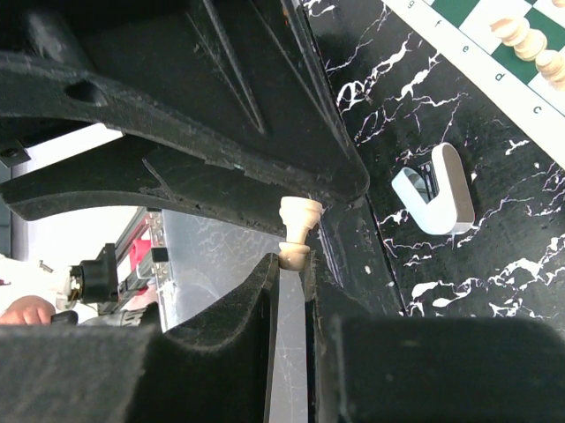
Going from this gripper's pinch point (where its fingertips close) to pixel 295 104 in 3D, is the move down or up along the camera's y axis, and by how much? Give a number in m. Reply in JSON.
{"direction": "up", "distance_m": 0.051}

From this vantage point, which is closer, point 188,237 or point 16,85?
point 16,85

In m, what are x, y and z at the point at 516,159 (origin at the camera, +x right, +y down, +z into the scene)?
(0.158, -0.035, 0.245)

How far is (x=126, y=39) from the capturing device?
0.106m

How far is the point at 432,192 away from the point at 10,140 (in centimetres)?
24.6

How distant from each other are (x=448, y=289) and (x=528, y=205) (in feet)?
0.280

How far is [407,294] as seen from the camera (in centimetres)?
31.3

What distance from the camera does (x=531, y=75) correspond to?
238mm

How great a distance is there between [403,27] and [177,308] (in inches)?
23.79

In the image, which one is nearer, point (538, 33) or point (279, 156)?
point (279, 156)

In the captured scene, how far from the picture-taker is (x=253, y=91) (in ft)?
0.366

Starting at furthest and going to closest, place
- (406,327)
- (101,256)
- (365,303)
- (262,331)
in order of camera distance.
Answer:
(101,256)
(365,303)
(262,331)
(406,327)

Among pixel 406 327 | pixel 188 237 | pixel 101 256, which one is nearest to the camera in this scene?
pixel 406 327

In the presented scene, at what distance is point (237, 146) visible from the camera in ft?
0.345

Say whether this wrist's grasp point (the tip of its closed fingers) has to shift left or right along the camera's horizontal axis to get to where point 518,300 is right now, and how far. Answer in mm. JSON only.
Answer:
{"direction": "right", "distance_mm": 154}

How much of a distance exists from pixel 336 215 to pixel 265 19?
0.921 ft

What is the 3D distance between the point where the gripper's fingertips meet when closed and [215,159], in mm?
57

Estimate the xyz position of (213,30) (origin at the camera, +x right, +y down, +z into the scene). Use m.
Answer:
(-0.019, -0.051, 0.110)

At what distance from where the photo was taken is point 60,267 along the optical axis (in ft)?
3.023

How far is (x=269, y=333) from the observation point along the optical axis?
0.099 metres

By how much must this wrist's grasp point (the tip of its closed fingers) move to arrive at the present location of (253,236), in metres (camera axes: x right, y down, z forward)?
(-0.041, 0.014, 0.363)

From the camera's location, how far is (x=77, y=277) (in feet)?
3.099

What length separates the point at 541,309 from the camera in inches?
9.07

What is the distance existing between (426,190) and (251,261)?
11.42 inches

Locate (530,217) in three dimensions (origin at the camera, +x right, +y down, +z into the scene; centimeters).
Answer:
(16.2, 0.4, 23.7)

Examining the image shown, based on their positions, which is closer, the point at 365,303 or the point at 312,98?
the point at 312,98

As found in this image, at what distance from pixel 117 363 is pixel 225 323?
4.7 centimetres
